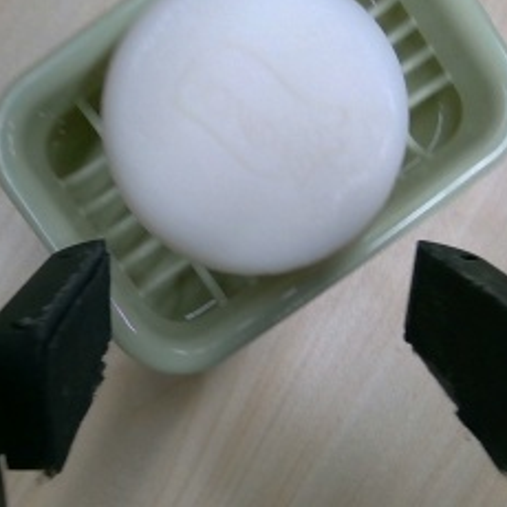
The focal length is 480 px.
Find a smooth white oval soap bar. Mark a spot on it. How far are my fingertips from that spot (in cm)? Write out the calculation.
Where the fingertips would meet: at (259, 274), depth ~ 11.4 cm
Smooth white oval soap bar: at (254, 100), depth ~ 9.7 cm
Forward = object depth - fingertip depth = 9.7 - 11.4 = -1.7 cm
Right of the fingertips ~ -0.2 cm
Down from the fingertips ~ -3.6 cm
Total distance = sqrt(forward**2 + right**2 + down**2) = sqrt((-1.7)**2 + (-0.2)**2 + (-3.6)**2) = 4.0 cm
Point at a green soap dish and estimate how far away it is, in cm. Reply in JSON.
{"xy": [47, 106], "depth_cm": 11.8}
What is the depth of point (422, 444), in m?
0.16
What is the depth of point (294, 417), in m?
0.15
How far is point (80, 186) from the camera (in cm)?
13.8
